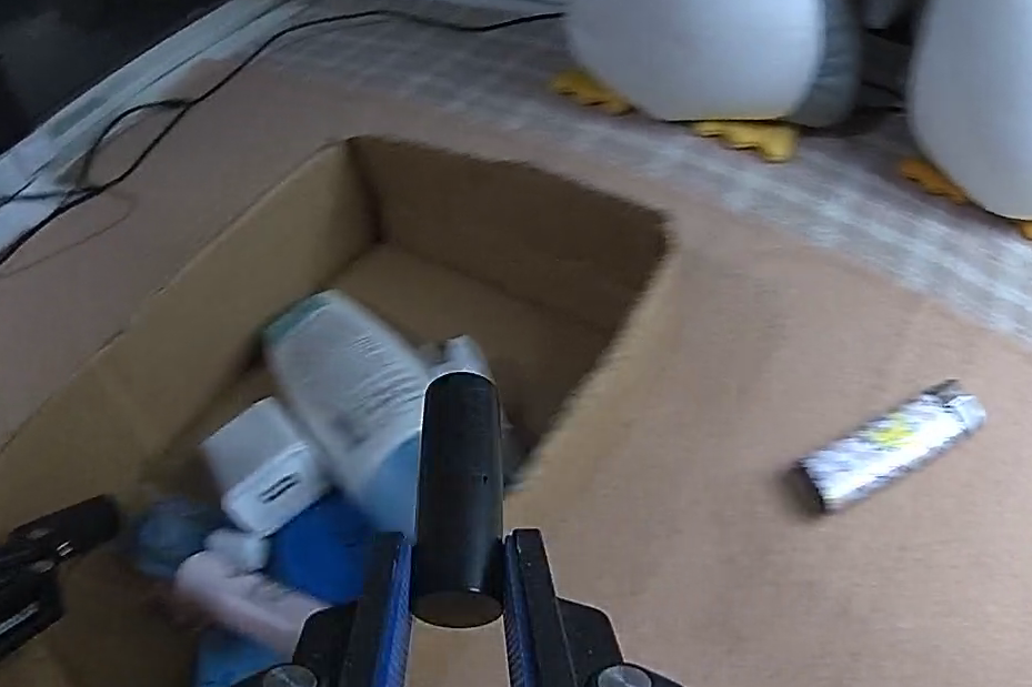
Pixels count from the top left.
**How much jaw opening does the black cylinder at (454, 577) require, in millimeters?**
16mm

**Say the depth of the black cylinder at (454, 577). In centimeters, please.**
11.3cm

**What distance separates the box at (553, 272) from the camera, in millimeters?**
273mm

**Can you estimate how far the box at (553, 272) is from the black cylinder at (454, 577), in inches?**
7.1in

